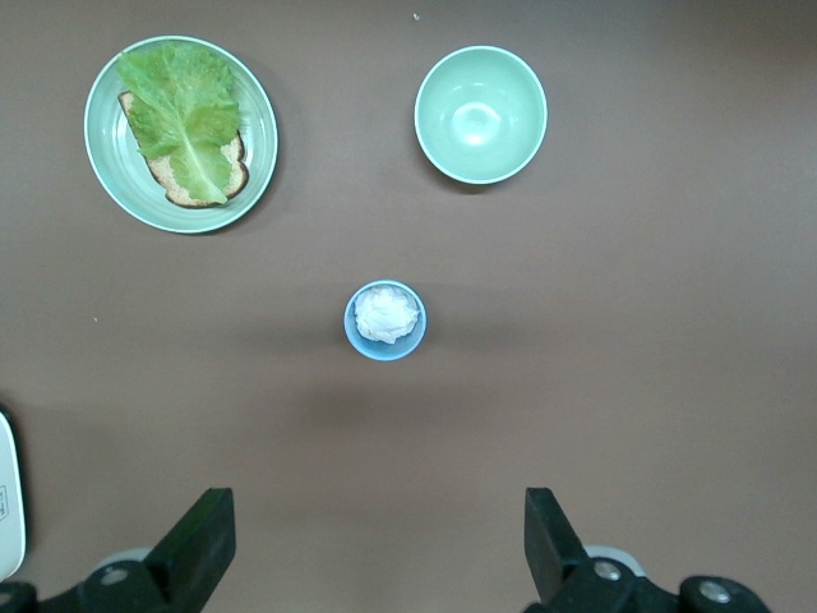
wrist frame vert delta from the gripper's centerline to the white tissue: 31 millimetres up
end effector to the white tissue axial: 352 millimetres
